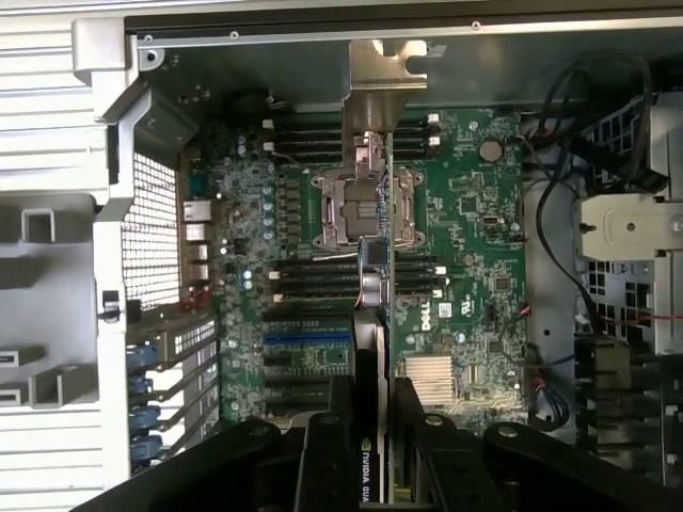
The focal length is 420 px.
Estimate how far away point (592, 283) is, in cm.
38.1
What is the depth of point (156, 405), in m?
0.280
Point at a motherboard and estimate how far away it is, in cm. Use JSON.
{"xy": [290, 219], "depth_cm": 38.3}
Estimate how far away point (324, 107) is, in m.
0.382
